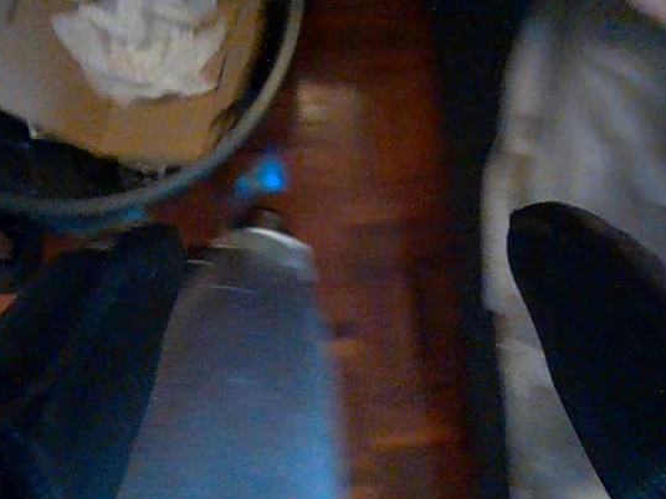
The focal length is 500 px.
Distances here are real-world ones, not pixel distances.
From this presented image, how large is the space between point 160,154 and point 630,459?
0.44m

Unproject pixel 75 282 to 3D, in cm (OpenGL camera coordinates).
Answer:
(-3.6, -0.5, -6.9)

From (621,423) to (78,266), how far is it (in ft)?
0.26

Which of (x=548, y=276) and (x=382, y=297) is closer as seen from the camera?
(x=548, y=276)

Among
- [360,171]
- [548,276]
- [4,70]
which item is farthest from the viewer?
[360,171]

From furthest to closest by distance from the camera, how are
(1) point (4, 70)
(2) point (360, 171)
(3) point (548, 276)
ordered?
1. (2) point (360, 171)
2. (1) point (4, 70)
3. (3) point (548, 276)

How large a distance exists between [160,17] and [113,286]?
0.42 m

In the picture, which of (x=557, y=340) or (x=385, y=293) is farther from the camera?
(x=385, y=293)

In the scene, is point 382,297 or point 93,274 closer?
point 93,274

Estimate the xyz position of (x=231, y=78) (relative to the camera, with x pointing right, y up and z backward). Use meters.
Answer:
(-0.088, 0.148, -0.437)

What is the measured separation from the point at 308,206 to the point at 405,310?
0.19m

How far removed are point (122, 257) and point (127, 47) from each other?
0.41 meters

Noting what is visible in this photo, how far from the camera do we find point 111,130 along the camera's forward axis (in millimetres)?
447

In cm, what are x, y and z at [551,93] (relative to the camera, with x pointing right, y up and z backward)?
(17.2, 12.3, -39.0)

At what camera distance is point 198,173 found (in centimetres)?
41.1

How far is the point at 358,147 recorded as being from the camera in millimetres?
618

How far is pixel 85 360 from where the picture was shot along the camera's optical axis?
63 millimetres

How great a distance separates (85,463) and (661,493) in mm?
74

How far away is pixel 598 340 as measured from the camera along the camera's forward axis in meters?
0.07

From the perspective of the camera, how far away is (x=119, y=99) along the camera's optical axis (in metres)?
0.44

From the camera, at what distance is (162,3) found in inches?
16.82

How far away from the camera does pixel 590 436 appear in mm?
74

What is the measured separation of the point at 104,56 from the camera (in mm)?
418
